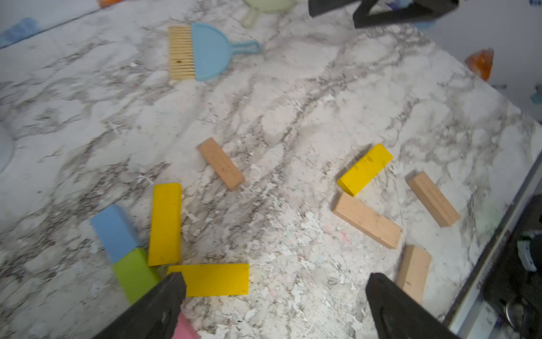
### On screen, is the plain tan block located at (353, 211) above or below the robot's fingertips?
above

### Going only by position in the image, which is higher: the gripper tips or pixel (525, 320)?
the gripper tips

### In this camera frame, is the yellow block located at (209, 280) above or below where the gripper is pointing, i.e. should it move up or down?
down

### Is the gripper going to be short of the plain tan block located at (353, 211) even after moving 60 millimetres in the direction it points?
yes

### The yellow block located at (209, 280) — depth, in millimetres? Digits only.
215

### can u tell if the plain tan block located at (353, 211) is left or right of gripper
right

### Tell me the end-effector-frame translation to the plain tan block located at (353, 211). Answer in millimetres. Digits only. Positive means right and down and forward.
(107, 70, 144)

